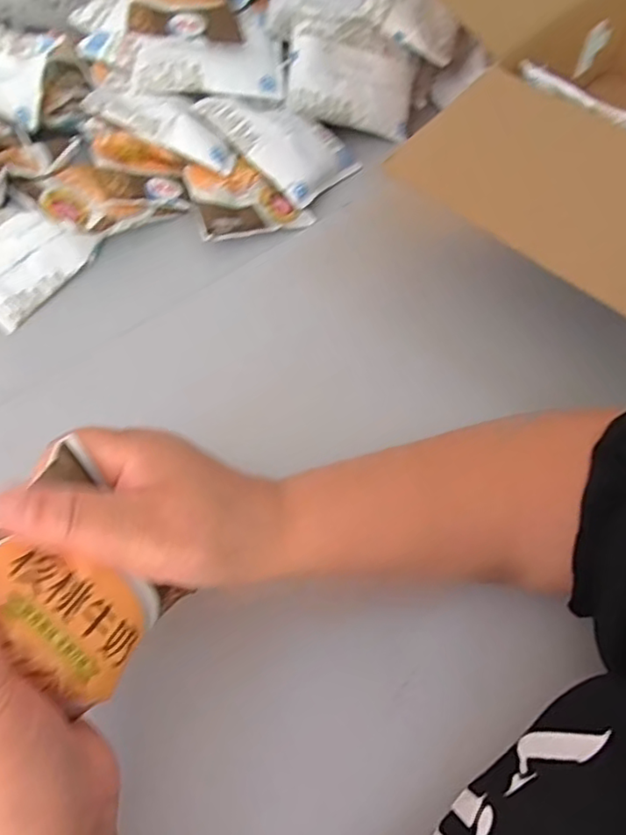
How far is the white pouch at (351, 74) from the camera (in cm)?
54.8
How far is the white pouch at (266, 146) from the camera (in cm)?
52.2
